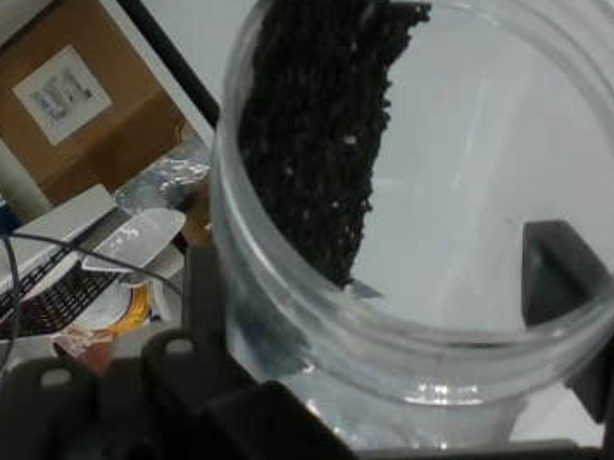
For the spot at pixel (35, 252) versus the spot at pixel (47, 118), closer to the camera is the spot at pixel (35, 252).
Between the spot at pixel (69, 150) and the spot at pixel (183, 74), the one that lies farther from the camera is the spot at pixel (69, 150).
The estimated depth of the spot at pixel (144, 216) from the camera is 5.2 feet.
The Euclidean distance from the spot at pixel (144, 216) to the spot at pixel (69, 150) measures 0.8 feet.
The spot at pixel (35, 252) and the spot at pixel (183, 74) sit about 0.7 feet from each other.
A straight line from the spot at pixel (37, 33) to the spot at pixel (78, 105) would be 0.4 feet long.
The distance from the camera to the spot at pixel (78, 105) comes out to 4.4 feet.
